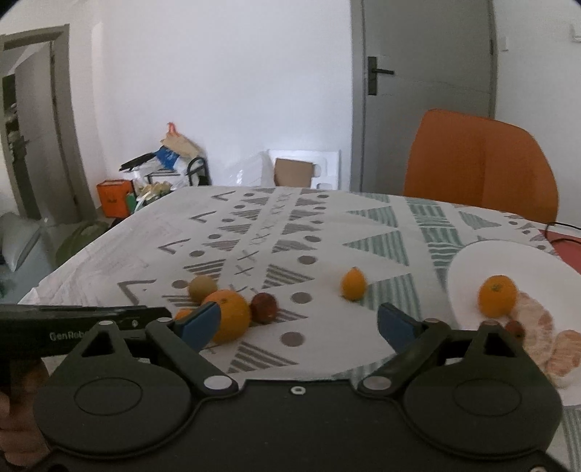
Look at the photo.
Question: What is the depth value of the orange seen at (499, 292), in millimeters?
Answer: approx. 180 millimeters

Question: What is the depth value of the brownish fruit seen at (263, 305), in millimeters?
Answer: approx. 215 millimeters

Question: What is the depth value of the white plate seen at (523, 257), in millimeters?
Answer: approx. 224 millimeters

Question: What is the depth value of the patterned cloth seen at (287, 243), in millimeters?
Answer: approx. 310 millimeters

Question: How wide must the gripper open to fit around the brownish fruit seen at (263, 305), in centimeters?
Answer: approx. 2.3 centimeters

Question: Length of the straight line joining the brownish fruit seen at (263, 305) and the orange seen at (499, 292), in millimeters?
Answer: approx. 201 millimeters

